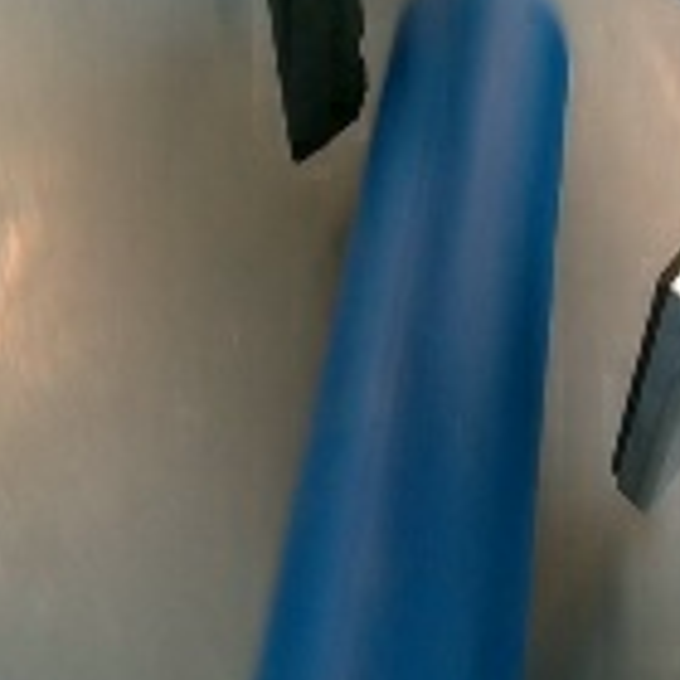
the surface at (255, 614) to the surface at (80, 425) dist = 0.050 metres
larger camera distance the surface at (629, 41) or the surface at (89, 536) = The surface at (629, 41)
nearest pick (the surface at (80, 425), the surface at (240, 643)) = The surface at (240, 643)
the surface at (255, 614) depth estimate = 0.141 metres
